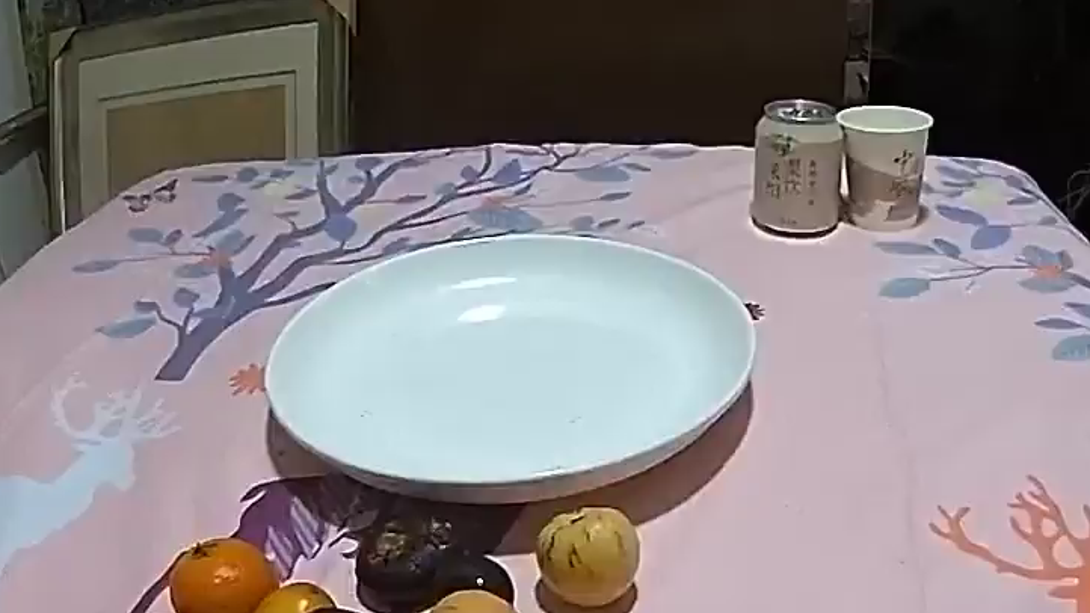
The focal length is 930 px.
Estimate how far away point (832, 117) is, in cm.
64.1
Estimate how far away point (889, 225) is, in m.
0.679
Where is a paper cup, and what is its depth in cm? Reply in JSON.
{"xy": [882, 136], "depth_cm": 63.4}
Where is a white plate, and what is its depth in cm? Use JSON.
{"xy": [504, 369], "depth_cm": 51.0}
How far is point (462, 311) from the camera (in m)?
0.559
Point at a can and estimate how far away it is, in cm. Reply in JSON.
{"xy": [797, 150], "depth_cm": 63.5}
